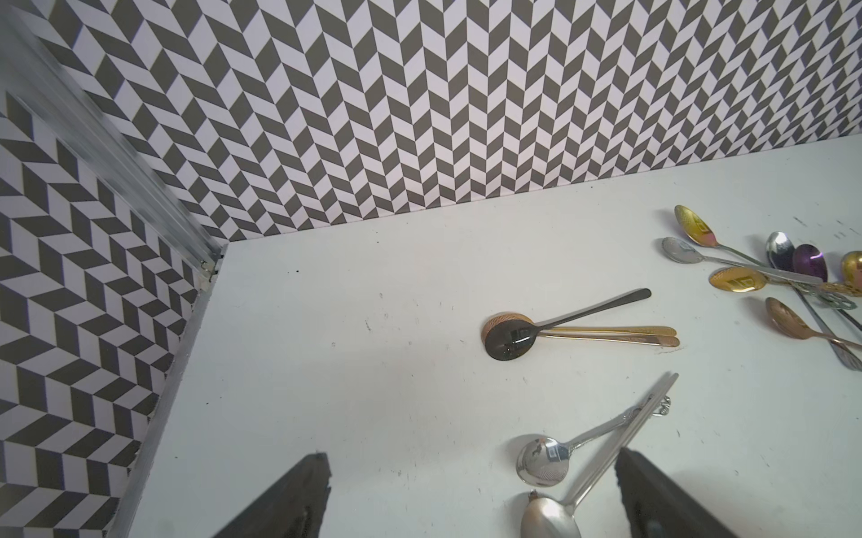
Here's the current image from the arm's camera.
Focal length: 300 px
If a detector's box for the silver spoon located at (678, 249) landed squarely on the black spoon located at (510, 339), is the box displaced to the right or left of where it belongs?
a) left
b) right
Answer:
a
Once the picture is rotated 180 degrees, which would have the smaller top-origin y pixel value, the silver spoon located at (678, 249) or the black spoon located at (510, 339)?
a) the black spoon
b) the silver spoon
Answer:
a
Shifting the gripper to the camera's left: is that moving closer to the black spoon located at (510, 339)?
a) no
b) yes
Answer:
a
